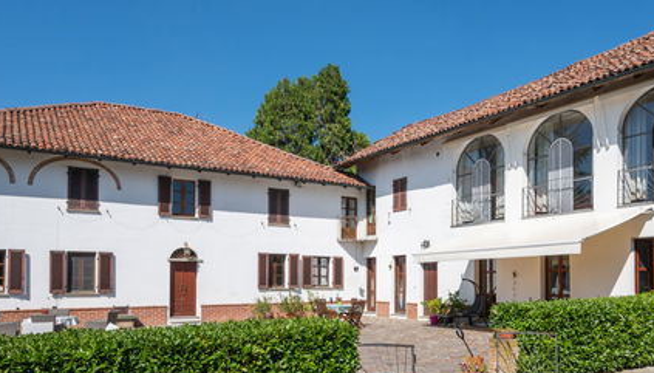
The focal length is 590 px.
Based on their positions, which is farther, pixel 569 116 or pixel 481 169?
pixel 481 169

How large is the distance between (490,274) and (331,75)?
21247 millimetres

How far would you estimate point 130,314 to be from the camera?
20637mm

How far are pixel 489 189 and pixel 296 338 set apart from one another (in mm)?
14151

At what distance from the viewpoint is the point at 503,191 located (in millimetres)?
19022

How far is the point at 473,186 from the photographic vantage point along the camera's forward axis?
66.8 ft

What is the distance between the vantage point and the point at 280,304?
74.0ft

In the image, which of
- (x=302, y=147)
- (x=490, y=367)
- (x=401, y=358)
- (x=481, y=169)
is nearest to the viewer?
(x=490, y=367)

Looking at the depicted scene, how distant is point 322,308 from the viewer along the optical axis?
71.3 feet

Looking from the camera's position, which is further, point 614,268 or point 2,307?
point 2,307

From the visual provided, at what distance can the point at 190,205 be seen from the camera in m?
22.5

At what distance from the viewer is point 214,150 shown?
24.0 m

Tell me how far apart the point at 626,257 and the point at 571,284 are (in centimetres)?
199

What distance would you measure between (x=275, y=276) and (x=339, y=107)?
53.3 feet

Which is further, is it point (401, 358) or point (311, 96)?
point (311, 96)

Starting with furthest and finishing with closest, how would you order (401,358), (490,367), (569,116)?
(569,116) > (401,358) > (490,367)

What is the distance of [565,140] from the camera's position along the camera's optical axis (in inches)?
656

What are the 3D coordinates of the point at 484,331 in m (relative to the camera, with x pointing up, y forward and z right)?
(-4.20, 16.88, 4.58)

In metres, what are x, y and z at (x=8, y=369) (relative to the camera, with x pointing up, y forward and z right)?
(-1.60, 5.42, -2.78)

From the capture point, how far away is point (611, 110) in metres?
15.1

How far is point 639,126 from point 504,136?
4.79 meters

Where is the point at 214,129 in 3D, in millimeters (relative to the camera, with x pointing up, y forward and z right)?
(2551, 26796, -4966)

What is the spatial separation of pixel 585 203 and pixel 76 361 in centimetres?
1397
